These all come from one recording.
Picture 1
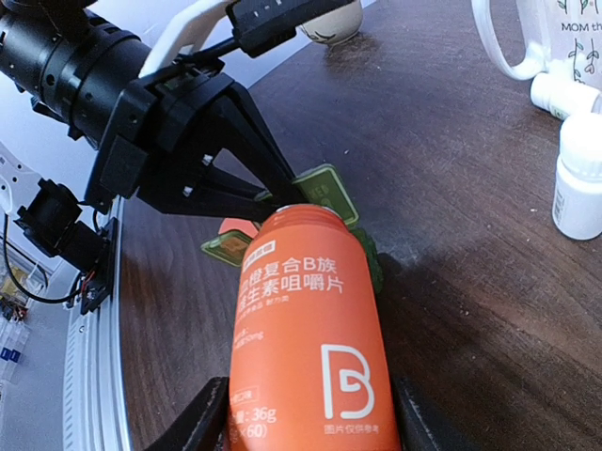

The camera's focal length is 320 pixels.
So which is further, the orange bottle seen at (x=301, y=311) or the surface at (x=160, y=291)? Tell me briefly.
The surface at (x=160, y=291).

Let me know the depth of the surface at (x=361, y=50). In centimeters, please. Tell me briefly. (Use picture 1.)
It's about 40.5cm away.

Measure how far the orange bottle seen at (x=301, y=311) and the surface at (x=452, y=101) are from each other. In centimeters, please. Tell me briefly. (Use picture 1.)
~23.5cm

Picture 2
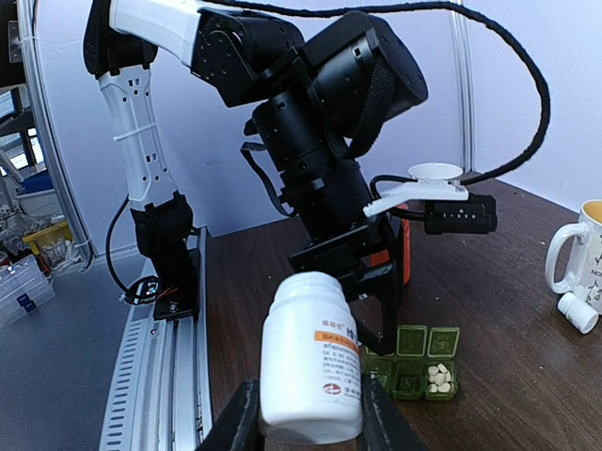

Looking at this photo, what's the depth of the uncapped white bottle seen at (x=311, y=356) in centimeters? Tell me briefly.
Roughly 8.1cm.

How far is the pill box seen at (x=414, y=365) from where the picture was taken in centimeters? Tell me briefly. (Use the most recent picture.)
The depth is 27.2cm.

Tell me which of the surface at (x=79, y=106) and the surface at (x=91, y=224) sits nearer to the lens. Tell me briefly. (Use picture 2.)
That would be the surface at (x=79, y=106).

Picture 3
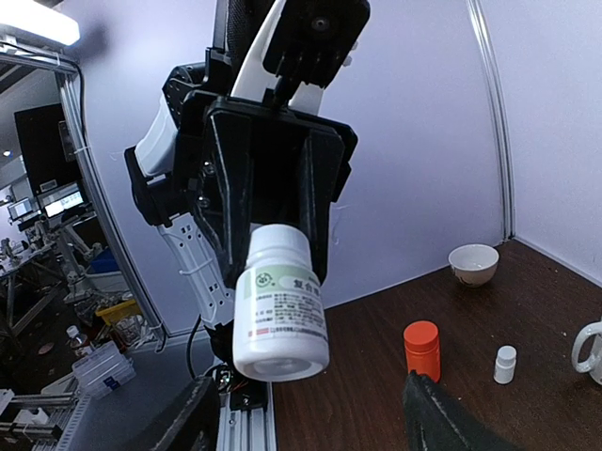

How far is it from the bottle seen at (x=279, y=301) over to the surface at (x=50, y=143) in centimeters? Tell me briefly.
About 87.7cm.

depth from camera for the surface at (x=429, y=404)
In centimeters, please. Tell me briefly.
7.5cm from the camera.

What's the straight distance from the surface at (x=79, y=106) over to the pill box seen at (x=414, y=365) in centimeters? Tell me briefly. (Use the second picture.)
~73.1cm

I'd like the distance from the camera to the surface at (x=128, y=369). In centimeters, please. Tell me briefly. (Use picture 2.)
It's about 32.3cm away.

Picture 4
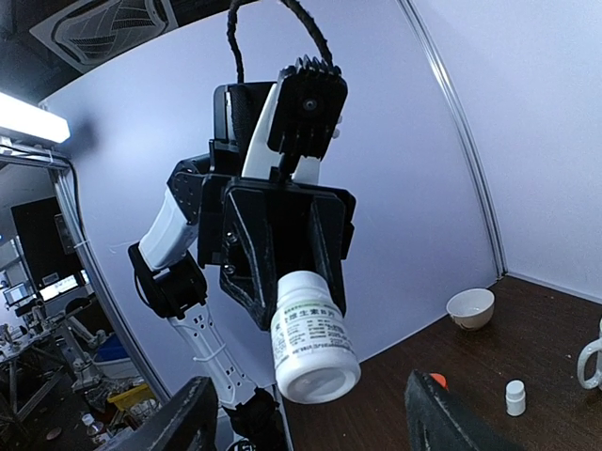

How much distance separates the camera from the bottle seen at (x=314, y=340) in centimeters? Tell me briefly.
10.2cm, roughly.

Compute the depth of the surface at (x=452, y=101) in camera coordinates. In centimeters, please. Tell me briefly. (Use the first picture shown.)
The surface at (x=452, y=101) sits about 23.8cm away.

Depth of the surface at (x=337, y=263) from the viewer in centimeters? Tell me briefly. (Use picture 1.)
It's about 10.3cm away.

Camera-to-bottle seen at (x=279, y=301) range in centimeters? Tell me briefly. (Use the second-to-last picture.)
9.3cm from the camera.

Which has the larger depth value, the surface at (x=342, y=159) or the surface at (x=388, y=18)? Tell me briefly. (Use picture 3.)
I think the surface at (x=388, y=18).

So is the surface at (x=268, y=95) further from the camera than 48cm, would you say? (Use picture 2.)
no

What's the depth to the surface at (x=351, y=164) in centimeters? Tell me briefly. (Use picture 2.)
About 22.5cm.

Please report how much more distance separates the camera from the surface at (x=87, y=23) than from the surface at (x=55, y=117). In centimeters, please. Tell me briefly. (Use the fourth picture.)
Depth difference is 103.8cm.

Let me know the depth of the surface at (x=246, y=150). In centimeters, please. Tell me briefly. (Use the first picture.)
The depth is 14.4cm.

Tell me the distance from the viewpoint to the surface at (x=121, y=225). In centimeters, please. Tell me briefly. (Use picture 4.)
Estimated at 65.7cm.

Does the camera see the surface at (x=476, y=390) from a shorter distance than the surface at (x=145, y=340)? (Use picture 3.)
yes

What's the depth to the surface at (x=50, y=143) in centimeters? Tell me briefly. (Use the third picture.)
Estimated at 62.8cm.

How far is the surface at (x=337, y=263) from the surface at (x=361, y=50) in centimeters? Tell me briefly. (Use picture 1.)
Best guess: 40.4cm.

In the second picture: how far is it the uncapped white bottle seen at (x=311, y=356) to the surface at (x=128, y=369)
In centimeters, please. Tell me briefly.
Straight line: 35.7cm.

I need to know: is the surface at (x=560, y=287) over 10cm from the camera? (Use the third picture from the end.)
yes

